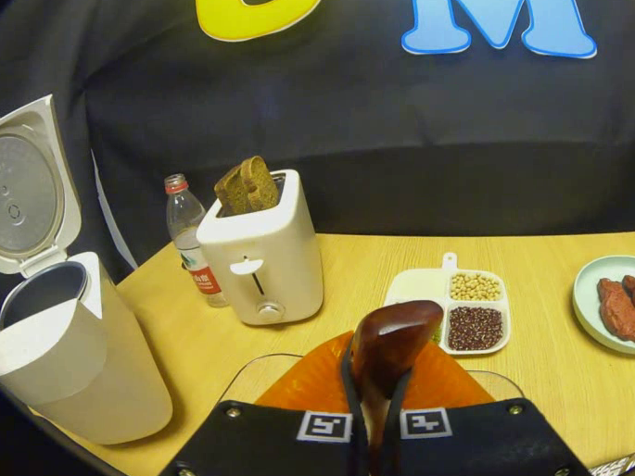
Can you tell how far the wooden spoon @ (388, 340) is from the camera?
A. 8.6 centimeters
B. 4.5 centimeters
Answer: A. 8.6 centimeters
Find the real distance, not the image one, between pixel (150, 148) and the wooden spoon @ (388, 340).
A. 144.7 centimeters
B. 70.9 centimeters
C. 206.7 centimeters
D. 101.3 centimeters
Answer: B. 70.9 centimeters
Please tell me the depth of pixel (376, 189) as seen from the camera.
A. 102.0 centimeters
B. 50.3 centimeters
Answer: B. 50.3 centimeters
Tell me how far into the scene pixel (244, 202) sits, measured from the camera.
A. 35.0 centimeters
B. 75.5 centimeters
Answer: A. 35.0 centimeters
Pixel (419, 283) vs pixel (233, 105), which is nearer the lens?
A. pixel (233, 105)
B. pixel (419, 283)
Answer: B. pixel (419, 283)
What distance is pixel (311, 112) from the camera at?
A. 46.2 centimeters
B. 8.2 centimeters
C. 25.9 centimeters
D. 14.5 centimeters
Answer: A. 46.2 centimeters
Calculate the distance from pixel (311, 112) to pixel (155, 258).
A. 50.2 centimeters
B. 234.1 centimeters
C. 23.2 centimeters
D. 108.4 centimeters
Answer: A. 50.2 centimeters
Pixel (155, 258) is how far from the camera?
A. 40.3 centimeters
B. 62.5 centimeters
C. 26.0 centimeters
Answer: B. 62.5 centimeters
